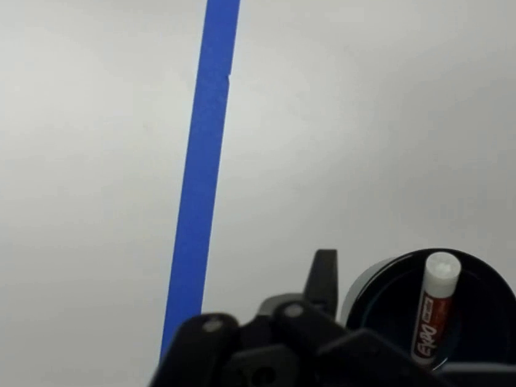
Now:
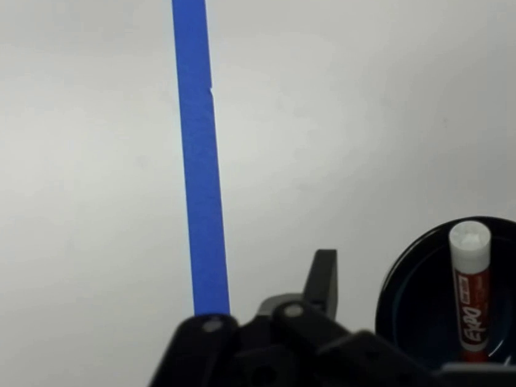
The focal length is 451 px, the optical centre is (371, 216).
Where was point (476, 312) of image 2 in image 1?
[432, 331]
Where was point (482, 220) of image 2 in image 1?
[455, 254]
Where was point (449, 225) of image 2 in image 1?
[426, 252]
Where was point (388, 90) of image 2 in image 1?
[390, 115]
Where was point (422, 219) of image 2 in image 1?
[397, 237]
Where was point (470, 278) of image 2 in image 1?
[435, 301]
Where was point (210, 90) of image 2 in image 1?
[228, 76]
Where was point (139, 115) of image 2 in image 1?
[154, 86]
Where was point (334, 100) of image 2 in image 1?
[341, 113]
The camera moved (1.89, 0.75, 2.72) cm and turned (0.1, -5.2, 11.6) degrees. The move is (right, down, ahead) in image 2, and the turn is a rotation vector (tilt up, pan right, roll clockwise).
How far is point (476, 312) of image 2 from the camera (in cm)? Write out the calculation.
Same point in image 1: (432, 331)
Lens distortion: small
Without the rotation = (432, 331) rotated by (-0.1, 5.2, -11.6) degrees = (497, 315)
Parallax in x = 497 − 476 = 21 px
Pixels from centre = 497 − 371 = 126 px
Depth = (focal length × move right − pixels from centre × move ahead) / parallax = (451 × 1.89 − 126 × 2.72) / 21 = (852.39 − 342.72) / 21 = 509.67 / 21 = 24.3 cm
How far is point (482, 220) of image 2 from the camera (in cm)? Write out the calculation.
Same point in image 1: (455, 254)
Lens distortion: small
Without the rotation = (455, 254) rotated by (-0.1, 5.2, -11.6) degrees = (504, 233)
Parallax in x = 504 − 482 = 22 px
Pixels from centre = 504 − 371 = 133 px
Depth = (focal length × move right − pixels from centre × move ahead) / parallax = (451 × 1.89 − 133 × 2.72) / 22 = (852.39 − 361.76) / 22 = 490.63 / 22 = 22.3 cm
